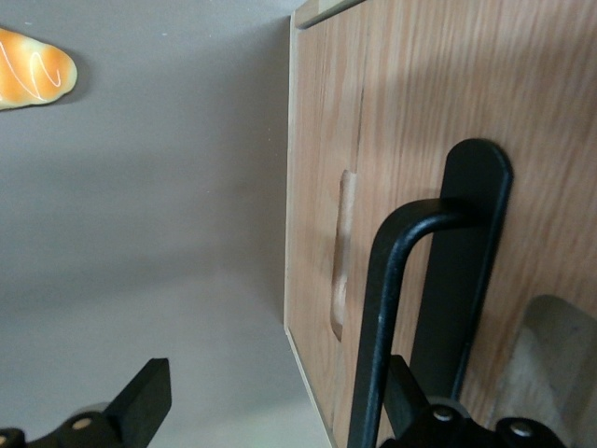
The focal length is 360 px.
Give me the direct distance from pixel (x=21, y=217) to pixel (x=220, y=137). Use centimetres. Roughly is fine. Answer in JSON.
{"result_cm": 19}
Order the shallow light-wood top drawer near (x=410, y=122) and pixel (x=448, y=26) by distance to the camera: which is closest? Answer in JSON.
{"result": "pixel (x=448, y=26)"}
Compare the depth of pixel (x=34, y=386) and pixel (x=450, y=323); which is closer to the camera? Answer in JSON.
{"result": "pixel (x=450, y=323)"}
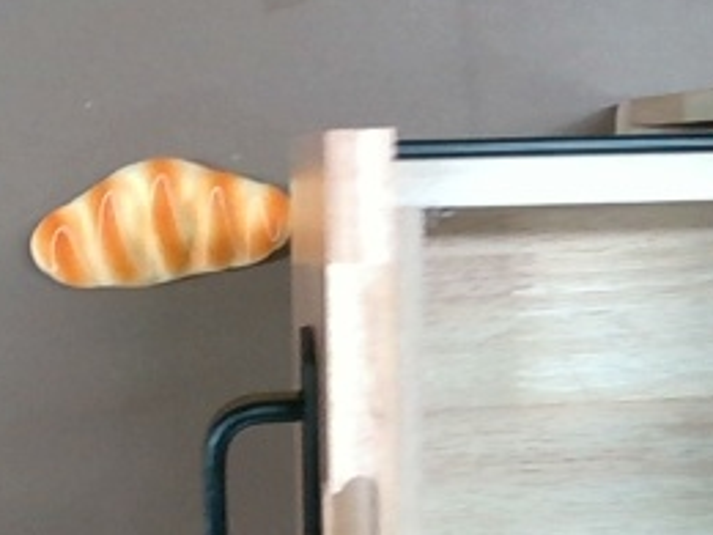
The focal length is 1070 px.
Give me the direct distance from pixel (x=396, y=42) to pixel (x=100, y=179). Use centimetres. Roughly is fine. Answer in JSON.
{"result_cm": 17}
Order pixel (x=662, y=325) and pixel (x=396, y=42) by distance to the camera: which is closest? Answer in JSON.
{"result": "pixel (x=662, y=325)"}
Compare the depth of pixel (x=100, y=179) and pixel (x=505, y=465); which is closer to the camera? Answer in JSON.
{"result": "pixel (x=505, y=465)"}
